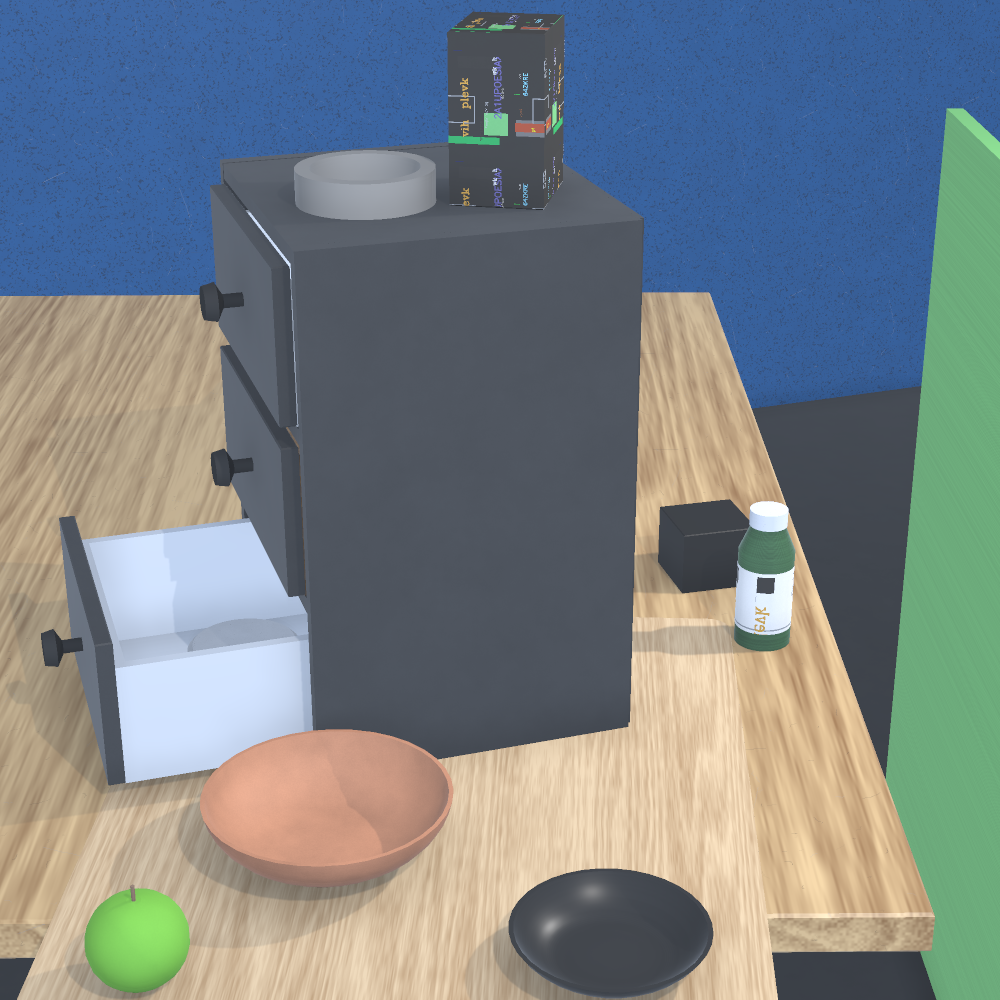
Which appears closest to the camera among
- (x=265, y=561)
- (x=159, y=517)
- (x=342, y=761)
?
(x=342, y=761)

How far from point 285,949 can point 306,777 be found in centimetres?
17.2

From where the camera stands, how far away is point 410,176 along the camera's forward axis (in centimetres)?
128.0

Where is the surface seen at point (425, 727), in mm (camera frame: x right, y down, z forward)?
(-53, 162, 1367)

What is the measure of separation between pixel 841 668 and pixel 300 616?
434mm

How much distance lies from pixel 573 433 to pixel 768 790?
0.286 meters

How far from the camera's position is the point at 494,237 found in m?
1.240

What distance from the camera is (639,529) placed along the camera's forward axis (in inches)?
68.72

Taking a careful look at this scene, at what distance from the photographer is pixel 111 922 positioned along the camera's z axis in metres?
1.117

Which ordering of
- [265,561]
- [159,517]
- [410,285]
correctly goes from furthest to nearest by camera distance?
[159,517], [265,561], [410,285]

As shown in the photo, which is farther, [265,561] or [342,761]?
[265,561]

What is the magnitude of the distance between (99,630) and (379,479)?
0.714 feet

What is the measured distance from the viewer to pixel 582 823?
1.304 m

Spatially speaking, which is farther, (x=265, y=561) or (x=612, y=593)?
(x=265, y=561)

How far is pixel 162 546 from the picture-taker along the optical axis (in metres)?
1.499

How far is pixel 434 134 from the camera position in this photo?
380.4cm

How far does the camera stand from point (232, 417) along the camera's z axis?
144.7 centimetres

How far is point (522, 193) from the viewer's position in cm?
129.0

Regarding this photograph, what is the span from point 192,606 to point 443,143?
415 millimetres

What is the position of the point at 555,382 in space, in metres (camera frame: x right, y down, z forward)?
(0.037, -0.079, 1.294)

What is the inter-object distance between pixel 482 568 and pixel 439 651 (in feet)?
0.222

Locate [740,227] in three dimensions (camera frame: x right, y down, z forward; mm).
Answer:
(516, -584, 4113)
